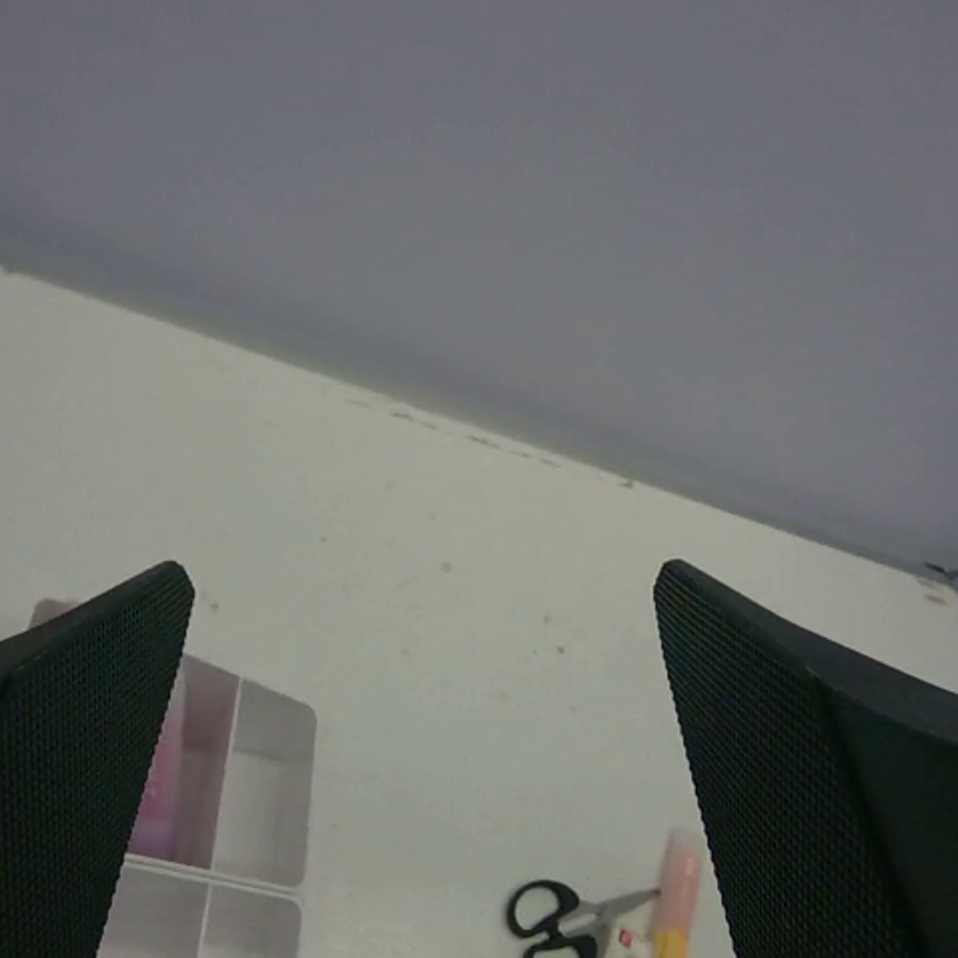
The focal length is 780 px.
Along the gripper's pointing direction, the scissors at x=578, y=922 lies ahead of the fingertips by 37 millimeters.
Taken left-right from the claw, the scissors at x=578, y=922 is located 84 millimeters right.
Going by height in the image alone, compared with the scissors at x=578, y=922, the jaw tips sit higher.
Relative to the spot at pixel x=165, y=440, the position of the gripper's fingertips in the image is lower.
